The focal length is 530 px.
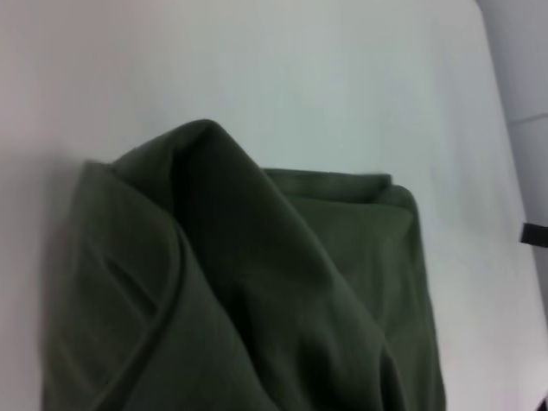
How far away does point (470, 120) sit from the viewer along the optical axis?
69.0cm

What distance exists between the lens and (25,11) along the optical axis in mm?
259

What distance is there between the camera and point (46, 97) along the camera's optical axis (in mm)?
259

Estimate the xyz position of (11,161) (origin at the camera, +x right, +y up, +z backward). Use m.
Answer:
(-0.120, 0.020, -0.241)

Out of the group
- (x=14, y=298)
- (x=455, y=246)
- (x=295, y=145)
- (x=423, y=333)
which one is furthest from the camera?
(x=455, y=246)

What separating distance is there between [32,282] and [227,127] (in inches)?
6.35

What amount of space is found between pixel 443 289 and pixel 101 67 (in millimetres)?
406

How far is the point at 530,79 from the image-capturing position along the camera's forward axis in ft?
2.599

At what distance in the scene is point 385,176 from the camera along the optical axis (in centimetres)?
49.0

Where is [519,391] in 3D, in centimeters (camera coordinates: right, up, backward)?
(30.0, -22.8, -65.2)

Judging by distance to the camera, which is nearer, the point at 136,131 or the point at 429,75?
the point at 136,131

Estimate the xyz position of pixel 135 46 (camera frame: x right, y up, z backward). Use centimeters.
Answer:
(-8.0, 9.2, -30.4)

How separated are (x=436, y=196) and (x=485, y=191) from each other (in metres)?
0.149

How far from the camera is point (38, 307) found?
238 mm

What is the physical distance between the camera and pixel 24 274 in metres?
0.237

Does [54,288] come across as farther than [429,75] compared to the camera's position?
No

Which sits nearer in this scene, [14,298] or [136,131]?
[14,298]

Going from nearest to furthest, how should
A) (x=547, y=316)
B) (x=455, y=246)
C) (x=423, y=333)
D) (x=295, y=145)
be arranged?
(x=295, y=145)
(x=423, y=333)
(x=455, y=246)
(x=547, y=316)

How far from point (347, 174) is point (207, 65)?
0.161m

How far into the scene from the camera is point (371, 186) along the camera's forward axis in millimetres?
469

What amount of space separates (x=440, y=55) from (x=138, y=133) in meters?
0.473

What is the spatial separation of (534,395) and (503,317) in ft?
0.411

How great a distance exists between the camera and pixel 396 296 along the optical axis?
17.99 inches
